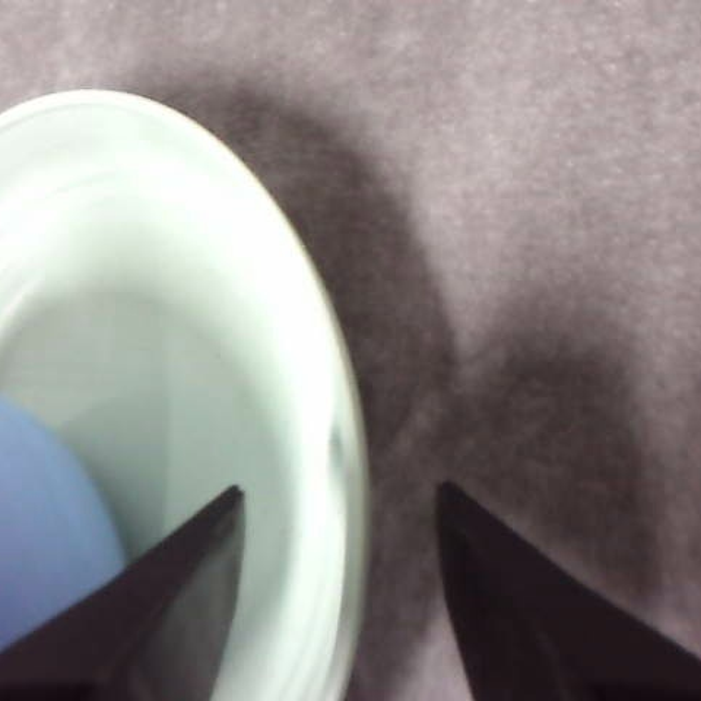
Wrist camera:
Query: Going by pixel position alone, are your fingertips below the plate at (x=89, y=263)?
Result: yes
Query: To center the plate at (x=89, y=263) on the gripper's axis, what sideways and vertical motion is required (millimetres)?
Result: left 72 / up 26
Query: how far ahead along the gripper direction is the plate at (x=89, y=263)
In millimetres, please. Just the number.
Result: 83
